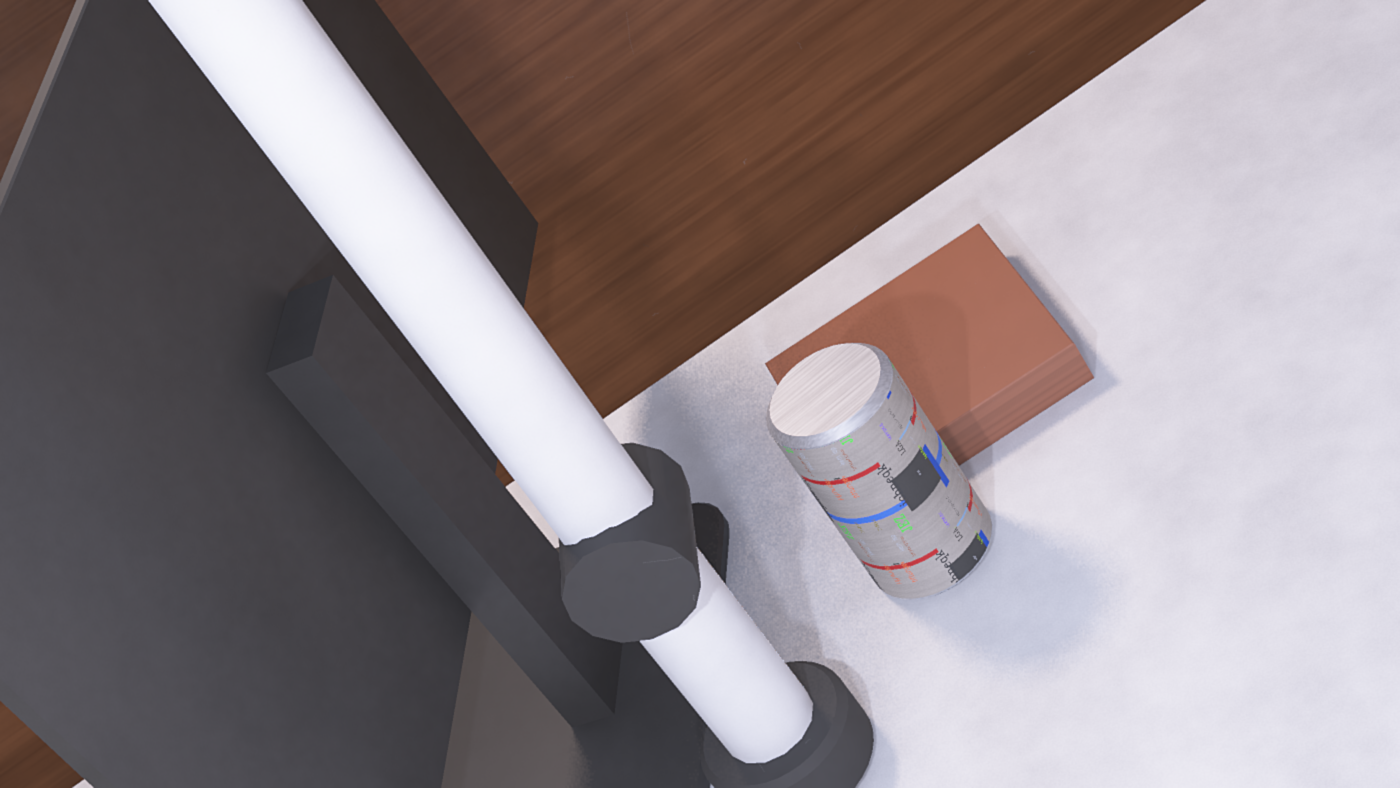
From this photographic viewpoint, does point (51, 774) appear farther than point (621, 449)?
Yes

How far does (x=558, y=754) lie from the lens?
51.12 inches

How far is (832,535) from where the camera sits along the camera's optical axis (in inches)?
52.18

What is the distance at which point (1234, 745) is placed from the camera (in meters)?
1.105

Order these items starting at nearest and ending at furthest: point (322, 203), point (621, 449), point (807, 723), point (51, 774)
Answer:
1. point (322, 203)
2. point (621, 449)
3. point (807, 723)
4. point (51, 774)

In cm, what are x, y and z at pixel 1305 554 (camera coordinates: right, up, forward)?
(27.2, -7.2, 115.9)

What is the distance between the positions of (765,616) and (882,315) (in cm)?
18.5

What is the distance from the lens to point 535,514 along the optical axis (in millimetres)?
1463

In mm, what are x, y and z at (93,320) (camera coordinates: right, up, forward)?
(-246, 30, 1047)

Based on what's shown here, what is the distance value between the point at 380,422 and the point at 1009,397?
12.81 inches

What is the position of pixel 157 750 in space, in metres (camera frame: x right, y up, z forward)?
(-0.209, -0.137, 0.995)

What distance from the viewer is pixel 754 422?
1.421 meters

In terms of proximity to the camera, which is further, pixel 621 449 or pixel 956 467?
pixel 956 467

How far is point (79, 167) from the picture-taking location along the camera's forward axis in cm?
107.3

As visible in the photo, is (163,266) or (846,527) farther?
(846,527)

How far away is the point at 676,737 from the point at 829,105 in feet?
1.806

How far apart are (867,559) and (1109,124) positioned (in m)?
0.340

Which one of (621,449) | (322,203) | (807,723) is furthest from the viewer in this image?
(807,723)

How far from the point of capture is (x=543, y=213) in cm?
164.6

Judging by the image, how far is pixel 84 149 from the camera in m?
1.080

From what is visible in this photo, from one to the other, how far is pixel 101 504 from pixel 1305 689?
1.674 feet

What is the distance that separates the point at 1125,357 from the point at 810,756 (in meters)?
0.281

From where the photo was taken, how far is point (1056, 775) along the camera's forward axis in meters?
1.142
